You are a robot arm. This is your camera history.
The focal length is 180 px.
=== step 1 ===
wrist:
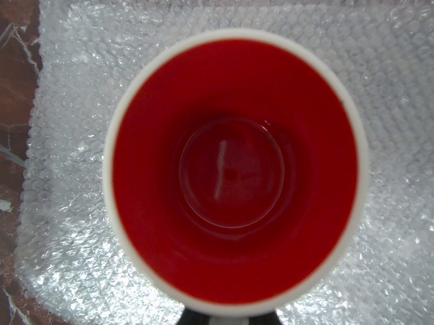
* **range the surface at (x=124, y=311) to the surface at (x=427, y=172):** 12 in
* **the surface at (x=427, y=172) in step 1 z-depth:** 6 in
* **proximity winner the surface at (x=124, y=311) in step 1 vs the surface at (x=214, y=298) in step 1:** the surface at (x=214, y=298) in step 1
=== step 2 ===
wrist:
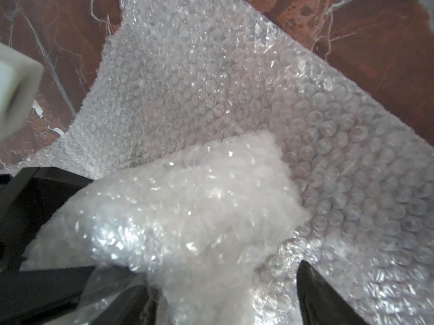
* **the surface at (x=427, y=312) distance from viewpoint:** 4 in
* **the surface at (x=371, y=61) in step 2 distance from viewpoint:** 5 in
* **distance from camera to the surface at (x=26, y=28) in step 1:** 9 in
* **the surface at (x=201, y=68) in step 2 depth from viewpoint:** 6 in
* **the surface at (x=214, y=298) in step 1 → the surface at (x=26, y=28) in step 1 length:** 13 in
